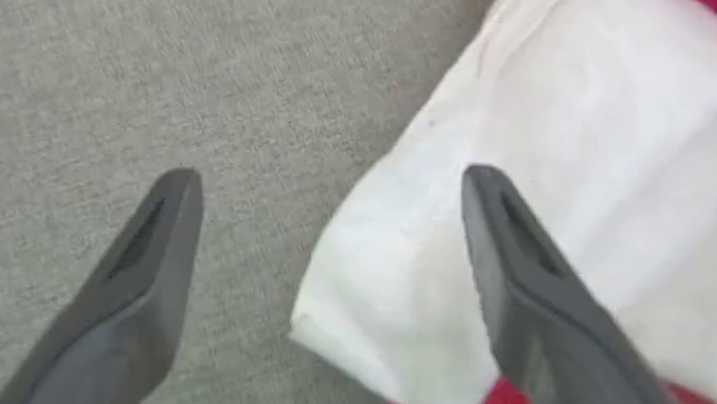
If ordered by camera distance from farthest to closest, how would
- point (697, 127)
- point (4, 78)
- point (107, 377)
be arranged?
point (4, 78)
point (697, 127)
point (107, 377)

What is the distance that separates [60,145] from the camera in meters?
0.16

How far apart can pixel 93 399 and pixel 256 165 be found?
0.338 feet

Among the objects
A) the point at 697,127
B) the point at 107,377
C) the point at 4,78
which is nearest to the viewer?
the point at 107,377

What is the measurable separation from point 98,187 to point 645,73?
0.13m

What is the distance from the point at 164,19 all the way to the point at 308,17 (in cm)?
4.1

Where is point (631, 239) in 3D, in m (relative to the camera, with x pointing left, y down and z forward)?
(-0.050, 0.007, 0.127)

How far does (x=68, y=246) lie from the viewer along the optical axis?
0.509 ft

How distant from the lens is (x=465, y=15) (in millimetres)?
192

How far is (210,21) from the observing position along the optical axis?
0.18m

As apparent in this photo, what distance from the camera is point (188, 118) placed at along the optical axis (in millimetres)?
171

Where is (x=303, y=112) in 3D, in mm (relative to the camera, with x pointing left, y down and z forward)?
(15, -24, 174)

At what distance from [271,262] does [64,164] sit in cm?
5.9

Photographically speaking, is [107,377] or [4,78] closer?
[107,377]

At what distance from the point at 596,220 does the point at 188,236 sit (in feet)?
0.25

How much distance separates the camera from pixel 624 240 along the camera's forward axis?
5.01 inches

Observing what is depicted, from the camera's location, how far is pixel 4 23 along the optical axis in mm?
176

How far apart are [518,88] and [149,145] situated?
0.301 ft

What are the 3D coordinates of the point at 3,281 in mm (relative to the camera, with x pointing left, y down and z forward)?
(83, 19, 151)

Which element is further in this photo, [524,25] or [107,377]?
[524,25]

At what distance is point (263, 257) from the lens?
16.0 cm

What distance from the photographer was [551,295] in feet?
0.26
